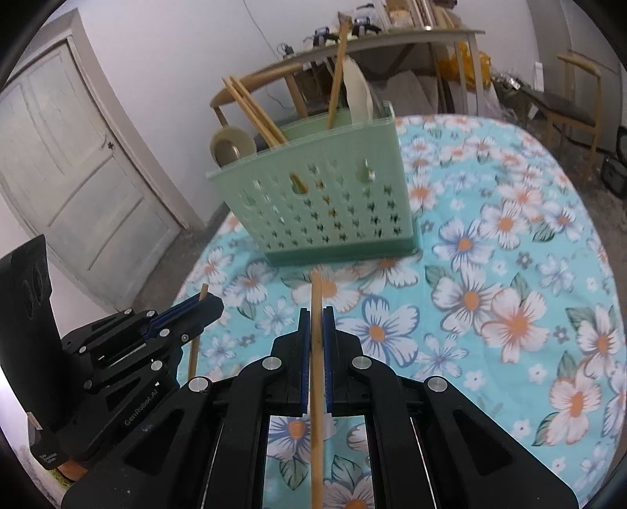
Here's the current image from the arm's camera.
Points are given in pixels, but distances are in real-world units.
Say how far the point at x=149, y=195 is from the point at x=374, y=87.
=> 63.9 inches.
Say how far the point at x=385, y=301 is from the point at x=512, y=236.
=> 6.0 inches.
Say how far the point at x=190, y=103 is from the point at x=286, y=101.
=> 28.2 inches.
